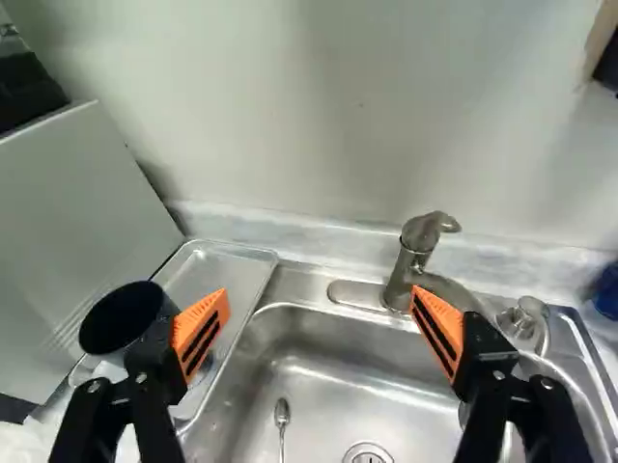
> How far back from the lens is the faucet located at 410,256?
About 12.3 in.
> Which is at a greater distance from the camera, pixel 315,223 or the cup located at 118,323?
Pixel 315,223.
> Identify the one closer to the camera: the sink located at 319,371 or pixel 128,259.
Pixel 128,259.
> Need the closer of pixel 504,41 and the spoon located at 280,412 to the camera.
Pixel 504,41.
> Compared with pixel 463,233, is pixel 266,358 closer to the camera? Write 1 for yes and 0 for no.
0
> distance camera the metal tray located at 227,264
About 20.2 in.
